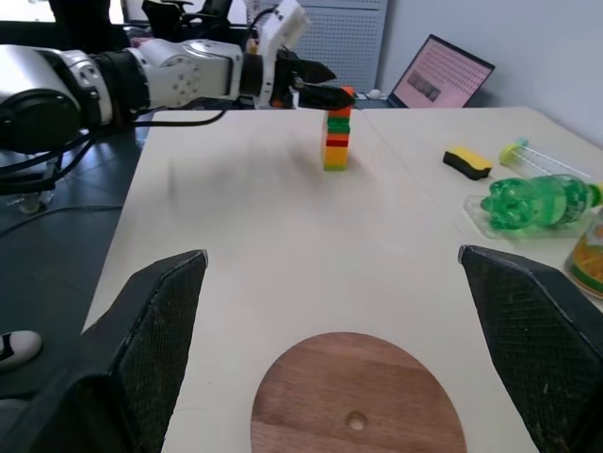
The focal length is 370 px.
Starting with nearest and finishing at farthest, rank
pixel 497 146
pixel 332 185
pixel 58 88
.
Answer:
pixel 58 88 → pixel 332 185 → pixel 497 146

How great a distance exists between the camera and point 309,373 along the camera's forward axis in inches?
10.55

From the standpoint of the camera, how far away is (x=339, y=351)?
0.282 m

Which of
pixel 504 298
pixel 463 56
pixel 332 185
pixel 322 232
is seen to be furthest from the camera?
pixel 463 56

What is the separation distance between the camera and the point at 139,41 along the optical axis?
17.29 inches

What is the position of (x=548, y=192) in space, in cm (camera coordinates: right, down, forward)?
(28.5, -3.8, 41.6)

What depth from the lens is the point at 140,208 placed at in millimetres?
436

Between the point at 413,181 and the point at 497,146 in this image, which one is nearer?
the point at 413,181

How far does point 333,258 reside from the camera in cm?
39.0

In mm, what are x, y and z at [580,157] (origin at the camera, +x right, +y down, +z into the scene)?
(486, -118, 628)

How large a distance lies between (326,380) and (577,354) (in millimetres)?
223

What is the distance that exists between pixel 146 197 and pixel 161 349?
417 millimetres

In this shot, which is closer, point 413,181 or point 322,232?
point 322,232

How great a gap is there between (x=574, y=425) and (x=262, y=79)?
1.424 ft

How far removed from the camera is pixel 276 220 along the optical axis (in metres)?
0.435

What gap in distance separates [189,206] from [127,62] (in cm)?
16.5

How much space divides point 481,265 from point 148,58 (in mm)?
387

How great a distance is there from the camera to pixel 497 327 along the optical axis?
0.084 meters

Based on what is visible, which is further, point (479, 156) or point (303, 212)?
point (479, 156)

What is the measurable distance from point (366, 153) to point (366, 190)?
11.3 cm

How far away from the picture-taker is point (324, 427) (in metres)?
0.239

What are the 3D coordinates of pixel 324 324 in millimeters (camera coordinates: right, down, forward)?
(24, 84, 318)

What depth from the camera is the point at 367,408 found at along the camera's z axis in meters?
0.248
